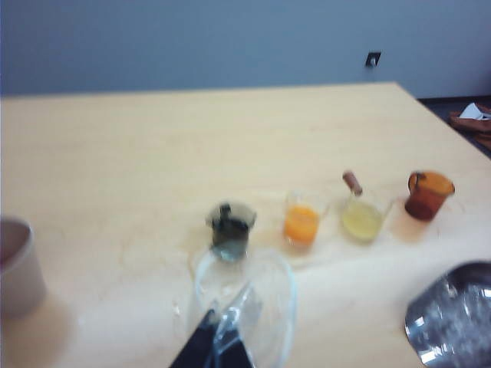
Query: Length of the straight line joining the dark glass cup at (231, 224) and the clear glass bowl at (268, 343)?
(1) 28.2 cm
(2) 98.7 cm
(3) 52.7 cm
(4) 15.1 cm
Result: 4
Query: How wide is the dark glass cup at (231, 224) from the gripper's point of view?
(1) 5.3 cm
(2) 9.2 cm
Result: 1
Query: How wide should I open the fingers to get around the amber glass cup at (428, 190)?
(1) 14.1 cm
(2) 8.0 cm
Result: 2
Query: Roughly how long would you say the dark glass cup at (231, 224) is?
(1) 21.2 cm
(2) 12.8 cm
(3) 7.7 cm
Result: 3
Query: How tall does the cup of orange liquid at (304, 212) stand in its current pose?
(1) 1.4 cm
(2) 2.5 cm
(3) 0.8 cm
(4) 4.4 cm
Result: 4
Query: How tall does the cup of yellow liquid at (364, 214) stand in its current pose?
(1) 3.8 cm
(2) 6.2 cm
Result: 1
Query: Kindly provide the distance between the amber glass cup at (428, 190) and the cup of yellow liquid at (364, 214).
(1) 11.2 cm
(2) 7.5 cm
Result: 1
